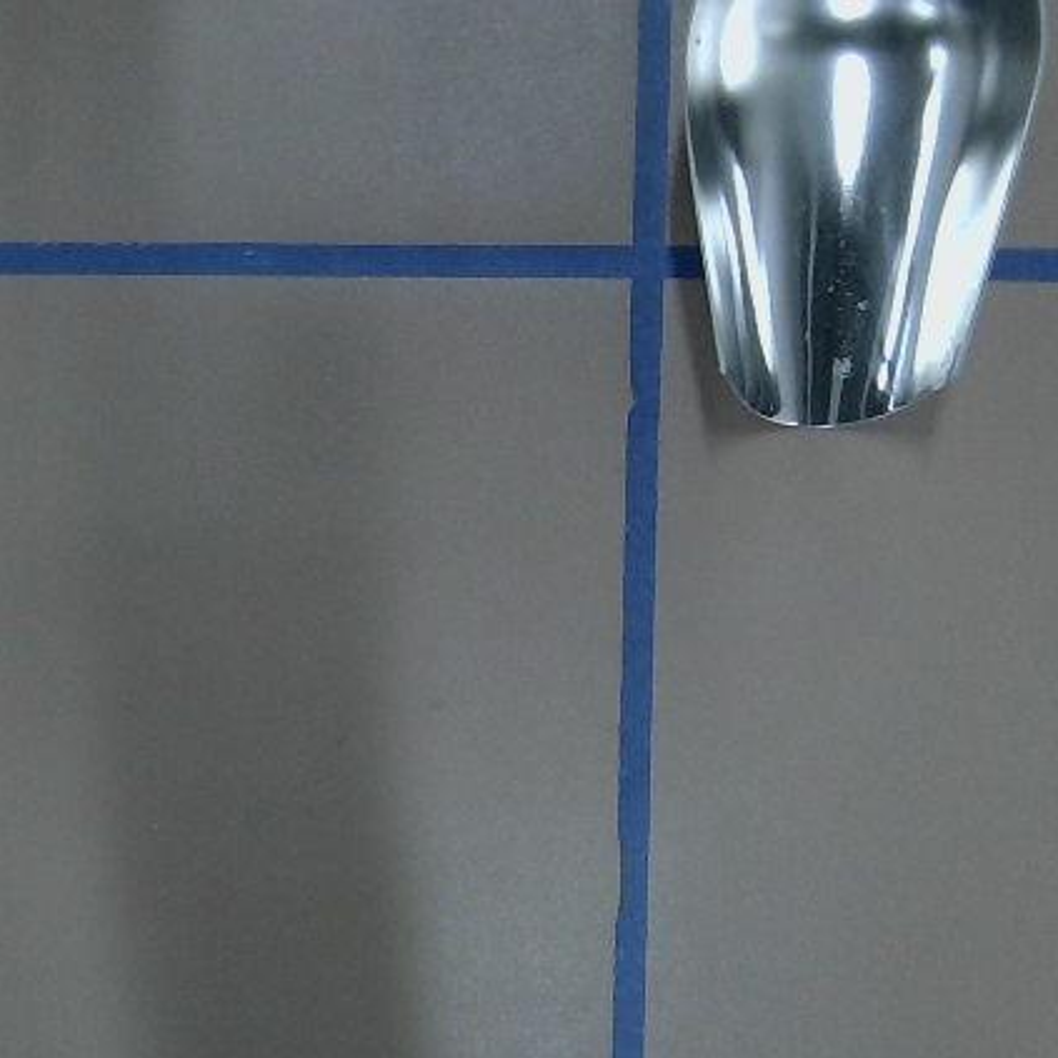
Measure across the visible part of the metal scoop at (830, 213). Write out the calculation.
Physical span ~ 8.4 cm
Opposite edges: (696, 213), (1004, 213)
Span in the image = 1004 - 696 = 308 px
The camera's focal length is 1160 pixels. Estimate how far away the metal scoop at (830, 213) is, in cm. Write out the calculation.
Distance = focal length * physical span / span in the image = 1160 * 8.4 / 308 = 31.6 cm
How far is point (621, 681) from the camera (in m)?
0.362
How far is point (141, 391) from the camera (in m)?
0.363
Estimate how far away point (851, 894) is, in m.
0.363
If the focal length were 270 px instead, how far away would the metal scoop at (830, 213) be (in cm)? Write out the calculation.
Distance = focal length * physical span / span in the image = 270 * 8.4 / 308 = 7.4 cm
